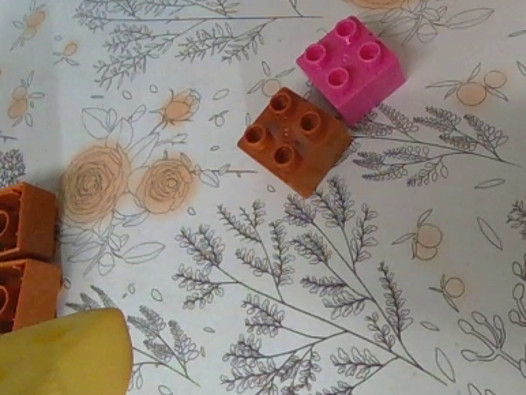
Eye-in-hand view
**If this photo were flipped top-to-bottom, on which side of centre would the loose pink brick located at (x=354, y=67) be: left or right?**
right

**Where should a robot be, right or left of the loose pink brick located at (x=354, y=67), to push it away from the side edge of the picture it's nearest?**
right

